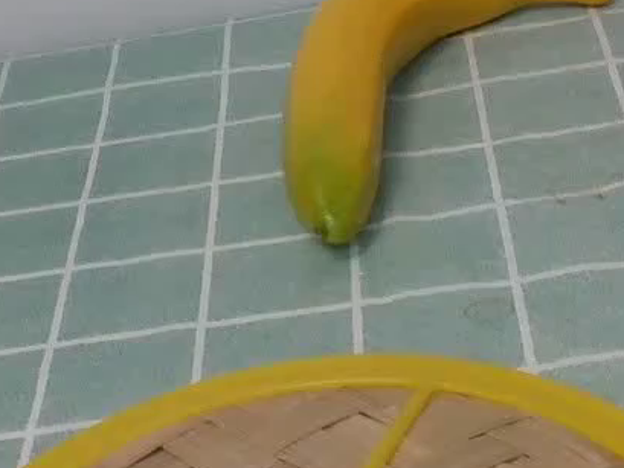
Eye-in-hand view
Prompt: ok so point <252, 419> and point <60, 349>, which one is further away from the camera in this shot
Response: Point <60, 349>

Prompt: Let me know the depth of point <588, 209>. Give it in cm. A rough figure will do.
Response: Approx. 43 cm

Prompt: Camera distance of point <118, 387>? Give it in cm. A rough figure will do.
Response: Approx. 41 cm

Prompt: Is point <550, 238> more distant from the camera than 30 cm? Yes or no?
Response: Yes

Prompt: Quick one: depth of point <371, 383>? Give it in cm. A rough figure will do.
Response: Approx. 36 cm

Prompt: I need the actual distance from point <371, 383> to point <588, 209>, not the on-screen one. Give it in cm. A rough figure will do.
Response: Approx. 11 cm

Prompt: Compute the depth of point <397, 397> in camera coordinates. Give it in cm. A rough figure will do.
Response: Approx. 35 cm

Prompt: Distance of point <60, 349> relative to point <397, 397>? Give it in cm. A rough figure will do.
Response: Approx. 13 cm

